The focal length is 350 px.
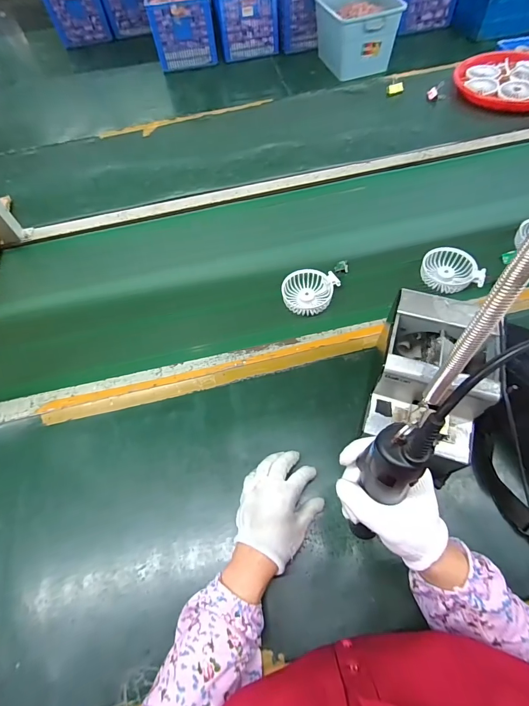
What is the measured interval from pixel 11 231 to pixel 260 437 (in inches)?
28.60

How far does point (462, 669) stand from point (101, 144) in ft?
4.20

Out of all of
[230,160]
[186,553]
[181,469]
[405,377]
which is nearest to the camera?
[405,377]

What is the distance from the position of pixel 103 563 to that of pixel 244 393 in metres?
0.29

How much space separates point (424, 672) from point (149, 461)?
0.40 m

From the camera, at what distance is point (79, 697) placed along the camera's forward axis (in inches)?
15.14

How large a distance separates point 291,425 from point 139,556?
26.5 cm

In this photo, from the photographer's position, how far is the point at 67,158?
996mm

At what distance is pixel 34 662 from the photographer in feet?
1.33

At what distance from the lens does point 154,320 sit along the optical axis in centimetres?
77.1

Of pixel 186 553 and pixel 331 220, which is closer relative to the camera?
pixel 186 553

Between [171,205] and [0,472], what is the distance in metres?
0.62

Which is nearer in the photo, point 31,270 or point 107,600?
point 107,600

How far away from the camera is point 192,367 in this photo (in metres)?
0.59

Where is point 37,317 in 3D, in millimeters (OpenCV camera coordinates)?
(-449, -70, 695)

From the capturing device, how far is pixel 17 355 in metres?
0.65

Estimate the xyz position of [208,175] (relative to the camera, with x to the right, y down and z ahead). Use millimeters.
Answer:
(-138, -436, 863)

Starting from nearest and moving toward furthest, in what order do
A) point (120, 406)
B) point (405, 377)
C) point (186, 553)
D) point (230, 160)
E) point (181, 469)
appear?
point (405, 377)
point (186, 553)
point (181, 469)
point (120, 406)
point (230, 160)

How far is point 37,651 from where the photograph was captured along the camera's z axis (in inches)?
16.17

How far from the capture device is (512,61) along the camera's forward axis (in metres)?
0.89

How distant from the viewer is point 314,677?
29.3 centimetres

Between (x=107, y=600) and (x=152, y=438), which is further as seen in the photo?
(x=152, y=438)

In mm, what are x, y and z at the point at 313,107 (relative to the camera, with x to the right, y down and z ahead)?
(136, -686, 981)
